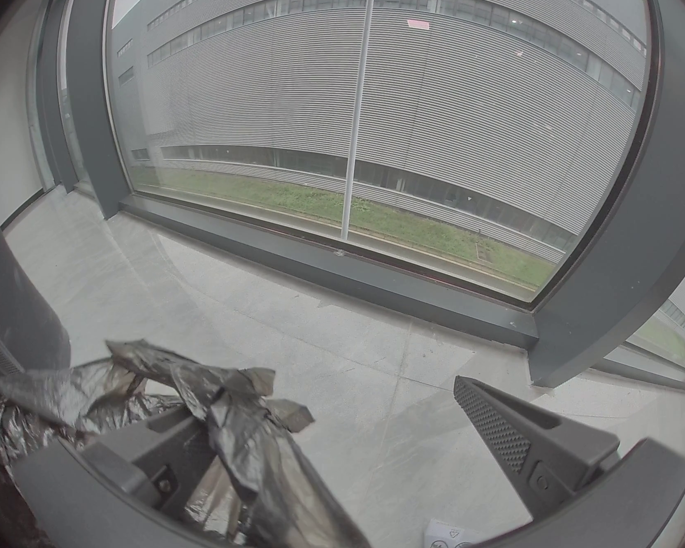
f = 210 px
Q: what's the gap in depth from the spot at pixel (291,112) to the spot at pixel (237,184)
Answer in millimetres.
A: approximately 139 millimetres
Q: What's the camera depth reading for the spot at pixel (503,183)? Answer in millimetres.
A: approximately 271 millimetres
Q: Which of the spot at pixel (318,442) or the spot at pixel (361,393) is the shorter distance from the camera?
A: the spot at pixel (318,442)
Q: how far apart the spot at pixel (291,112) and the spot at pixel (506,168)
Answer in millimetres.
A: approximately 370 millimetres
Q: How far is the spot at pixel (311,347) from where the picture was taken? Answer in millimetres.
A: approximately 336 millimetres
